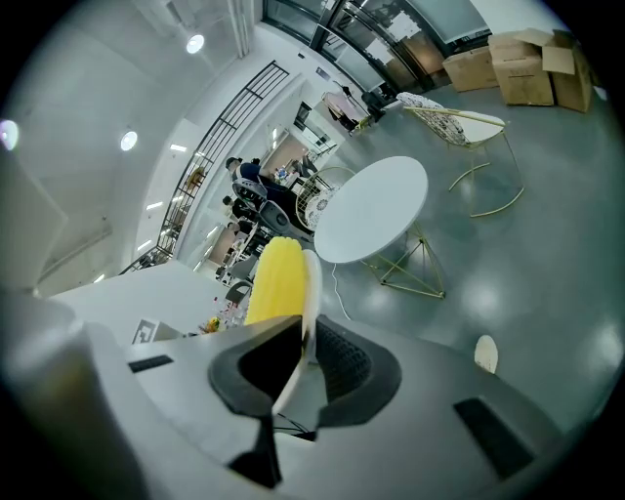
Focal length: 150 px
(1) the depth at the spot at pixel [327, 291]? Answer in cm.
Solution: Estimated at 133.9 centimeters.
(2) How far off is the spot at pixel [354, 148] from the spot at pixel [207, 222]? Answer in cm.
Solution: Just about 482.9 centimeters.
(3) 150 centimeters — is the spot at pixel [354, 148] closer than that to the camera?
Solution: no
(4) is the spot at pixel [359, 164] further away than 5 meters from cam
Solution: no
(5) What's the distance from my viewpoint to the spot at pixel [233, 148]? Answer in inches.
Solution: It's 141.1 inches away.
